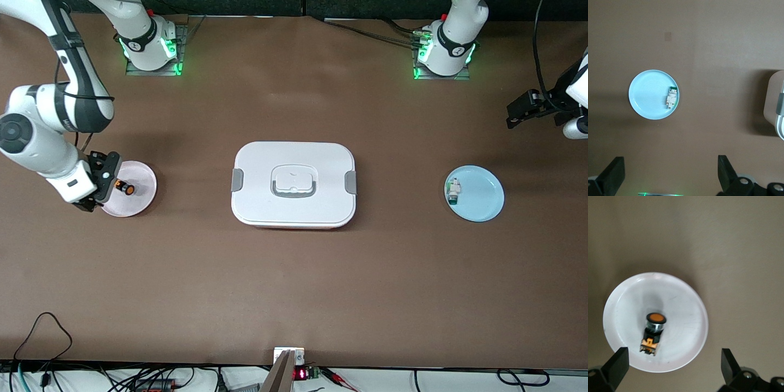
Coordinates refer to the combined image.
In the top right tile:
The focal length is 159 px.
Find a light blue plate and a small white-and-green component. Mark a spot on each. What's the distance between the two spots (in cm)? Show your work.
Light blue plate: at (646, 98), depth ≈ 59.5 cm
Small white-and-green component: at (671, 98), depth ≈ 56.1 cm
Offset in the image plane ≈ 9.9 cm
Depth offset = 59.5 - 56.1 = 3.4 cm
Total distance = √(offset in the image plane² + depth offset²) = √(9.9² + 3.4²) = 10.5 cm
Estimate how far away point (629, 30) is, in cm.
55.1
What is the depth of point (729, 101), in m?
0.599
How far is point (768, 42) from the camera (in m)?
0.557
